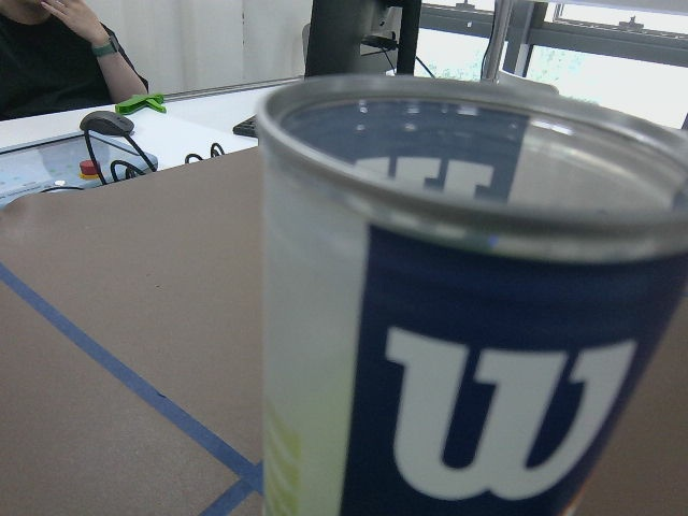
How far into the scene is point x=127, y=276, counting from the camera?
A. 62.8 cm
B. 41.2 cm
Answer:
B.
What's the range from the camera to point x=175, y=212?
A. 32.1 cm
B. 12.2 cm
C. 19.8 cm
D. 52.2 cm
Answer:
D.
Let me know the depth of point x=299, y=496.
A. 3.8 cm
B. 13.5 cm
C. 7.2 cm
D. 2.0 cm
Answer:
B.
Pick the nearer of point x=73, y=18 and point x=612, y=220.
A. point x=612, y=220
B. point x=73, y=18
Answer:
A.
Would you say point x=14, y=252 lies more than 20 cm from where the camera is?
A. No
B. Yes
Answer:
B.
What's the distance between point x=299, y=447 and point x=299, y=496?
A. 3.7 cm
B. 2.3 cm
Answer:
B.
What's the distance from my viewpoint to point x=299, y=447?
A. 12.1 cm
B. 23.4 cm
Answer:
A.
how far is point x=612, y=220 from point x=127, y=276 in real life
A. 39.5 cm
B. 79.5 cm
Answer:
A.
